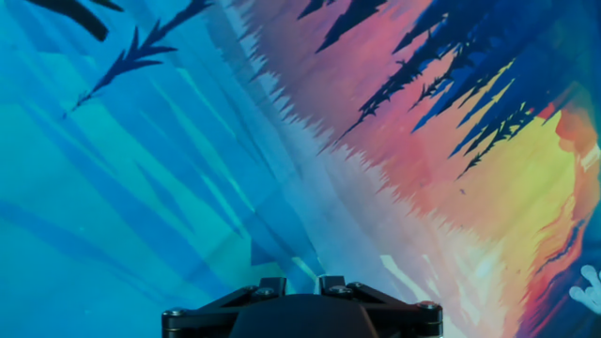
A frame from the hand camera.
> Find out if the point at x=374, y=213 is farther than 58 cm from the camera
no
